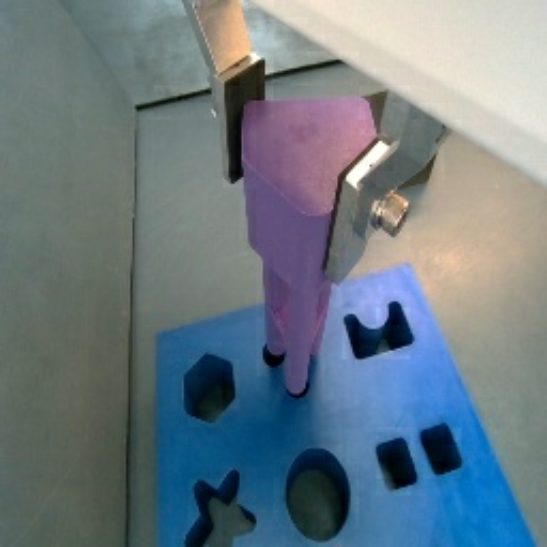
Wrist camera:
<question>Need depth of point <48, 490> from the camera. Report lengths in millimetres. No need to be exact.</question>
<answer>approx. 231 millimetres</answer>
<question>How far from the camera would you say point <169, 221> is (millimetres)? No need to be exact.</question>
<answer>approx. 412 millimetres</answer>
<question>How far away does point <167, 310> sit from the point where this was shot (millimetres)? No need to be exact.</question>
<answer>approx. 354 millimetres</answer>
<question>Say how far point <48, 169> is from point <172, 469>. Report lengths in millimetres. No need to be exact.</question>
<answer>approx. 268 millimetres</answer>
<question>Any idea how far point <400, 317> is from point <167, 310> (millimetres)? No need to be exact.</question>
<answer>approx. 230 millimetres</answer>
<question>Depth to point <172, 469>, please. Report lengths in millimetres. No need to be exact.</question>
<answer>approx. 236 millimetres</answer>
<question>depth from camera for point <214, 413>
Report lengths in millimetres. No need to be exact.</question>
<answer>approx. 297 millimetres</answer>
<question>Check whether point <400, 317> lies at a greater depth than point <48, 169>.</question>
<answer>nope</answer>
